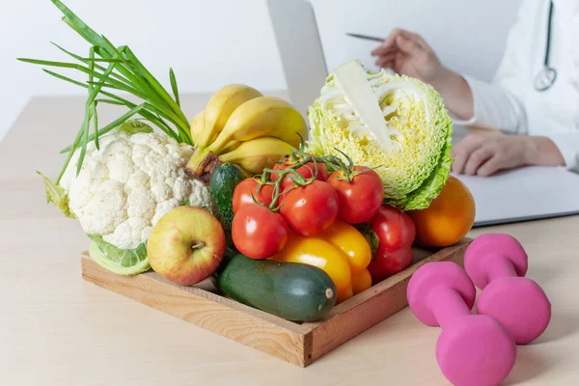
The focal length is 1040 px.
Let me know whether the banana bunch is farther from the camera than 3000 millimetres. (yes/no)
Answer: No.
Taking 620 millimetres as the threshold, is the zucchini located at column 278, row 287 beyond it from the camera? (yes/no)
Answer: Yes.
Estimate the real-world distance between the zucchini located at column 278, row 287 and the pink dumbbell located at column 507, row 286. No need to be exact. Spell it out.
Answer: Two hundred twenty-eight millimetres.
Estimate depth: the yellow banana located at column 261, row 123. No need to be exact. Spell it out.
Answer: One thousand two hundred seventy-nine millimetres.
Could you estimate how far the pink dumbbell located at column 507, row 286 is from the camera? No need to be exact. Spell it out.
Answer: One thousand thirty-two millimetres.
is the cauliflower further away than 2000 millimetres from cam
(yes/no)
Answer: No.
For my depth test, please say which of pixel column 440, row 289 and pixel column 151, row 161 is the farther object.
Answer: Pixel column 151, row 161.
